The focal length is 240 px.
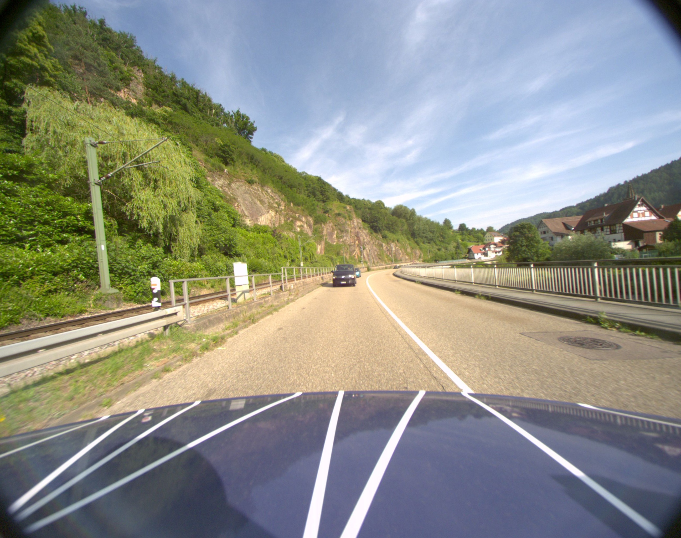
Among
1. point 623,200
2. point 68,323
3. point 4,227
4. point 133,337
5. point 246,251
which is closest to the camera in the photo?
point 133,337

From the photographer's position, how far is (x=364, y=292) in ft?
50.6

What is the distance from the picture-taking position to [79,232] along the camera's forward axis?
1285 centimetres

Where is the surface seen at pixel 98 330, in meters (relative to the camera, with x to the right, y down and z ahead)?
(-6.37, 1.55, 6.27)

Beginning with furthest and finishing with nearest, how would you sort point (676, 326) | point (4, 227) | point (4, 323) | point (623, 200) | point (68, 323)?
point (623, 200) → point (4, 227) → point (68, 323) → point (4, 323) → point (676, 326)

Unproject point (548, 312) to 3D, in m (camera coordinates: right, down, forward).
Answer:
(5.87, 1.16, 6.79)

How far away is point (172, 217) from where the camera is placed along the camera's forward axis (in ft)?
61.0

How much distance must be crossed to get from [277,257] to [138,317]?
88.5ft

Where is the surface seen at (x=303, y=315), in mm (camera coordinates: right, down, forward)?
(-1415, 1617, 8926)

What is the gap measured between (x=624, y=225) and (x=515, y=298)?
84475 mm

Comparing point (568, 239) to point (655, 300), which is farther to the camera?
point (568, 239)

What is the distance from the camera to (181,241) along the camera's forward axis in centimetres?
1835

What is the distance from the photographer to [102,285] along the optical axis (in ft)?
33.7

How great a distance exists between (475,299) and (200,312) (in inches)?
455

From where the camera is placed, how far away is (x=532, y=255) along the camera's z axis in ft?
216

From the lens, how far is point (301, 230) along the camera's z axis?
7291cm

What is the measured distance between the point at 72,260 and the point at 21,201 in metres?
4.12

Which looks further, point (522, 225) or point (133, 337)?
point (522, 225)

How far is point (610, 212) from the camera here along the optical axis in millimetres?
65866

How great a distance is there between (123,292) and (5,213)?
16.9 feet

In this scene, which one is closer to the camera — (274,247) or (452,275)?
(452,275)

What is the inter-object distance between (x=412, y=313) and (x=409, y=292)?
6673mm

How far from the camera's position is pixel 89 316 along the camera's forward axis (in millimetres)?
9272
